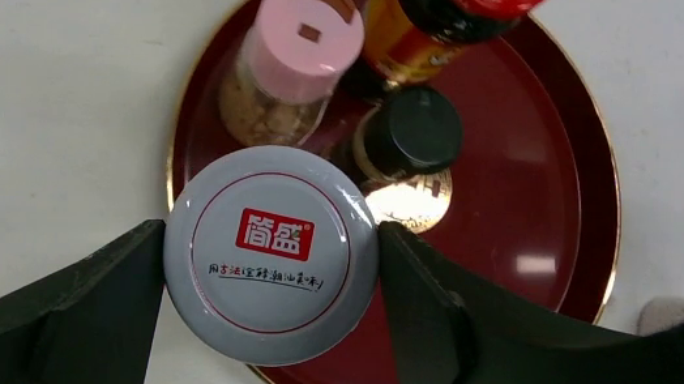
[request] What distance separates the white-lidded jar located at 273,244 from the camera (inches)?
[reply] Roughly 5.4 in.
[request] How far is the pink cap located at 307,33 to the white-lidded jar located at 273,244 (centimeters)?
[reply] Roughly 11.1 cm.
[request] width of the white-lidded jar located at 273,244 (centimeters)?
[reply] Roughly 5.9 cm.
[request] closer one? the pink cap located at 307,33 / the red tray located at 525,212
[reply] The pink cap.
